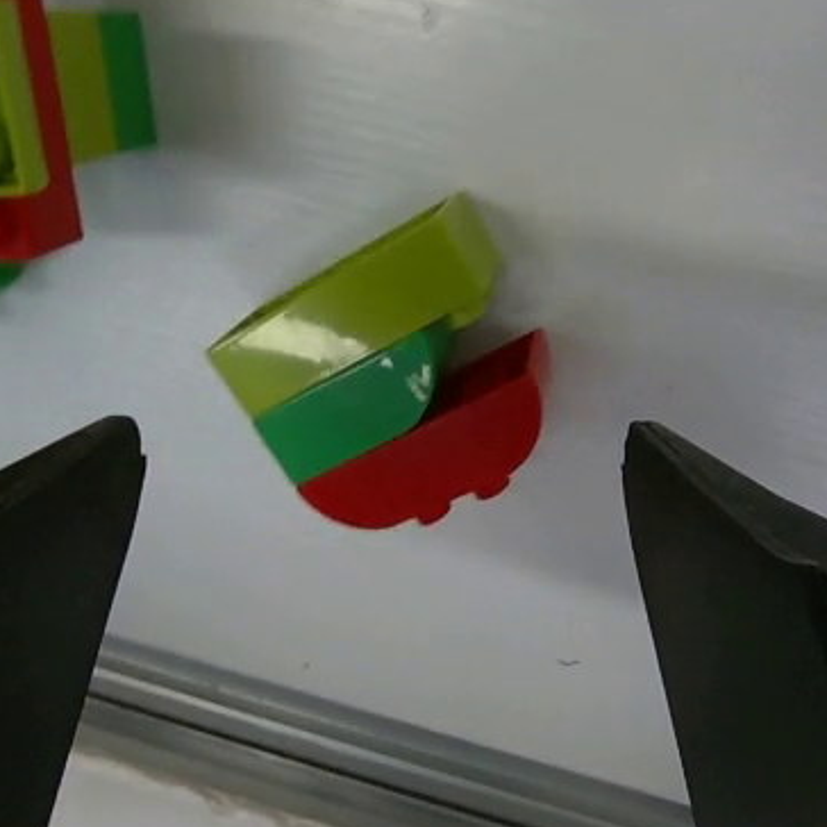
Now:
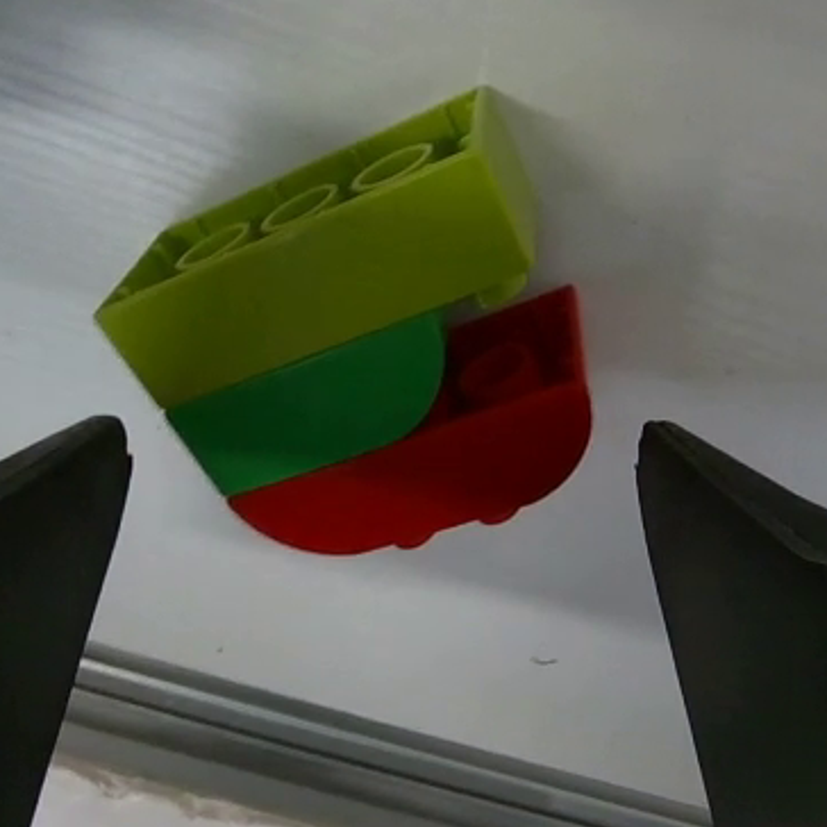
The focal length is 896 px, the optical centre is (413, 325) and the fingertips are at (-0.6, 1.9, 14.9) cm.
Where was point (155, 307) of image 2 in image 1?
[246, 342]
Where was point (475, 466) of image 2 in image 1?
[464, 447]
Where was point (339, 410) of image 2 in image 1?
[367, 408]
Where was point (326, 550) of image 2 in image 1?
[368, 525]
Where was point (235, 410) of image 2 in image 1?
[298, 414]
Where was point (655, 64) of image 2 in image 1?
[571, 168]
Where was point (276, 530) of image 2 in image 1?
[331, 510]
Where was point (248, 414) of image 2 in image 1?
[306, 417]
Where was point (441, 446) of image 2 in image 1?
[439, 432]
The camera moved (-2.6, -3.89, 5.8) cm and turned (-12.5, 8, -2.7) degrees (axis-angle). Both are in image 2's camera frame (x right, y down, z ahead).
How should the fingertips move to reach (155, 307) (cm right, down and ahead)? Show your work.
Match in image 1: (246, 342)
Lens distortion: small
With the camera's turn undone = (246, 342) rotated by (12.5, -8, 2.7) degrees = (111, 129)
Parallax in y = 129 - 307 = -178 px
Pixels from centre = 129 - 325 = -196 px
Depth = (focal length · move down - pixels from centre · move ahead) / parallax = (896 · (-3.89) - (-196) · 5.8) / (-178) = (-3485.44 - (-1136.8)) / (-178) = -2348.64 / (-178) = 13.2 cm
Right of the camera = (x - centre x) · depth / focal length = (155 - 413) · 13.2 / 896 = -3.8 cm
Down from the camera = (y - centre y) · depth / focal length = (307 - 325) · 13.2 / 896 = -0.3 cm
From the fingertips = (right, down, depth) - fingertips = (-3.8, -0.3, 13.2) - (-0.6, 1.9, 14.9) = (-3.2, -2.2, -1.7) cm
Between the fingers? no
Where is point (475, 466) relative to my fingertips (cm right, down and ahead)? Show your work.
Match in image 1: (464, 447)
Lens distortion: small
With the camera's turn undone = (464, 447) rotated by (12.5, -8, 2.7) degrees = (337, 250)
Parallax in y = 250 - 466 = -216 px
Pixels from centre = 250 - 325 = -75 px
Depth = (focal length · move down - pixels from centre · move ahead) / parallax = (896 · (-3.89) - (-75) · 5.8) / (-216) = (-3485.44 - (-435)) / (-216) = -3050.44 / (-216) = 14.1 cm
Right of the camera = (x - centre x) · depth / focal length = (475 - 413) · 14.1 / 896 = 1.0 cm
Down from the camera = (y - centre y) · depth / focal length = (466 - 325) · 14.1 / 896 = 2.2 cm
From the fingertips = (right, down, depth) - fingertips = (1.0, 2.2, 14.1) - (-0.6, 1.9, 14.9) = (1.6, 0.3, -0.8) cm
Between the fingers? yes
